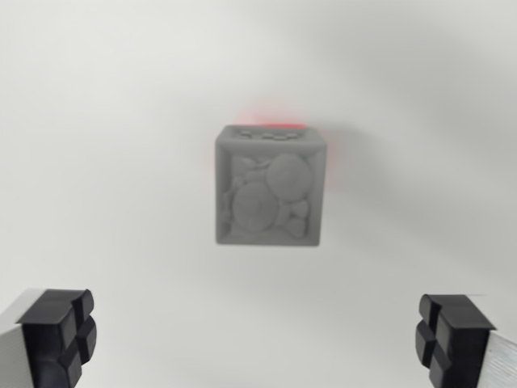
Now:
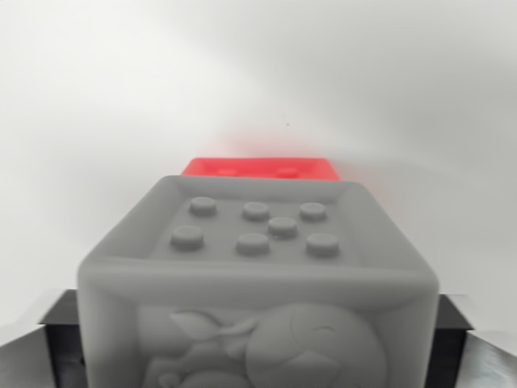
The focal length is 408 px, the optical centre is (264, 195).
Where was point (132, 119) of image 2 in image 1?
[199, 102]
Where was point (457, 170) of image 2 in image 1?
[377, 131]
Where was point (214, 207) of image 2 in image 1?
[250, 134]
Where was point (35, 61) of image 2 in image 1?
[147, 71]
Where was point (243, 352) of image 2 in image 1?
[265, 174]
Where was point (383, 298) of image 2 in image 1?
[313, 155]
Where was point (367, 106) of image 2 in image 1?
[327, 95]
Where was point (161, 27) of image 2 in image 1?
[216, 53]
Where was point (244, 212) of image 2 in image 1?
[264, 135]
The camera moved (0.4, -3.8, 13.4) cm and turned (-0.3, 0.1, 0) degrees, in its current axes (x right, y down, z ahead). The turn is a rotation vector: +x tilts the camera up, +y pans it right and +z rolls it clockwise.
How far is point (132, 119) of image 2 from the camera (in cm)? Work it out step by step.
In image 1: (199, 102)
Lens distortion: small
With the camera's turn undone = (199, 102) rotated by (0.3, -0.1, 0) degrees = (198, 100)
Disparity in x = 198 − 132 = 66 px
Pixels from centre = 198 − 264 = -66 px
Depth = (focal length × move right − pixels from centre × move ahead) ÷ disparity = (408 × 0.4 − (-66) × 13.4) ÷ 66 = (163.2 − (-884.4)) ÷ 66 = 1047.6 ÷ 66 = 15.9 cm
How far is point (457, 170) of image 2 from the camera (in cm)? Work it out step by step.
In image 1: (377, 131)
Lens distortion: small
With the camera's turn undone = (377, 131) rotated by (0.3, -0.1, 0) degrees = (376, 129)
Disparity in x = 376 − 457 = -81 px
Pixels from centre = 376 − 264 = 112 px
Depth = (focal length × move right − pixels from centre × move ahead) ÷ disparity = (408 × 0.4 − 112 × 13.4) ÷ (-81) = (163.2 − 1500.8) ÷ (-81) = -1337.6 ÷ (-81) = 16.5 cm
